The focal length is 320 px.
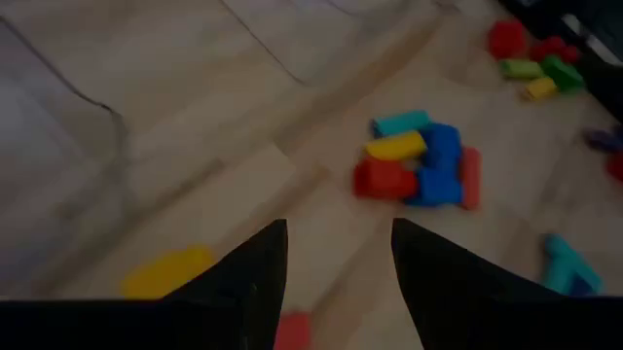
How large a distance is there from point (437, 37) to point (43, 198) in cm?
49.6

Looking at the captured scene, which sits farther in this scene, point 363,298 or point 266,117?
point 266,117

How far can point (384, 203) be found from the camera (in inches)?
12.77

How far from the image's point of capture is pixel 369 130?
0.352m

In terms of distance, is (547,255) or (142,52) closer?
(142,52)

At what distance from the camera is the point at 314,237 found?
0.287 meters

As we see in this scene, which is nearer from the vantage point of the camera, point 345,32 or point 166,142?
point 166,142

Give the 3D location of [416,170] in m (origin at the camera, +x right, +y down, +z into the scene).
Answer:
(0.103, -0.007, 0.318)

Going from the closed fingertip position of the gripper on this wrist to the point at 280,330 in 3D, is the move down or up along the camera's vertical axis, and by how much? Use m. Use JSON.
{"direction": "down", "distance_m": 0.096}

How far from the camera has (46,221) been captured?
0.222 meters

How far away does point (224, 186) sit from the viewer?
0.275 m

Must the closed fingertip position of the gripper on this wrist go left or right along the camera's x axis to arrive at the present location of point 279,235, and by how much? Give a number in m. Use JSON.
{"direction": "left", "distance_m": 0.020}

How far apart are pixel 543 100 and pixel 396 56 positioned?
0.892ft

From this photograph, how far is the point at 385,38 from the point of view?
1.373 feet

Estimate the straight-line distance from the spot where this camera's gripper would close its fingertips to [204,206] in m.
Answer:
0.184

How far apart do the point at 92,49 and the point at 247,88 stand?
0.454ft

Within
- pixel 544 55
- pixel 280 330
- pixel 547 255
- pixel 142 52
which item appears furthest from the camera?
pixel 544 55

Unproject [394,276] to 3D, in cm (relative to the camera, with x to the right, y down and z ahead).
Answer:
(7.7, 9.4, 30.0)

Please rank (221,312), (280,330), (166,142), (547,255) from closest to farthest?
1. (221,312)
2. (280,330)
3. (166,142)
4. (547,255)

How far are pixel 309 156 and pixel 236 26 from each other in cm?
16.5

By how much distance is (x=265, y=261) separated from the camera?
7.3cm

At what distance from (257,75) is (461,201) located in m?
0.257

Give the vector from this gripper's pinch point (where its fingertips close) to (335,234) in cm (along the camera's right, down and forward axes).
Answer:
(1.0, 3.4, 18.5)

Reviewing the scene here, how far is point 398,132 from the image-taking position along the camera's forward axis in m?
0.348

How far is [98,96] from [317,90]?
0.675 ft

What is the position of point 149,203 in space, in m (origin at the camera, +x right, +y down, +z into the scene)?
(-0.131, 0.020, 0.249)

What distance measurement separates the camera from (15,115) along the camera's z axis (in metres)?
0.239
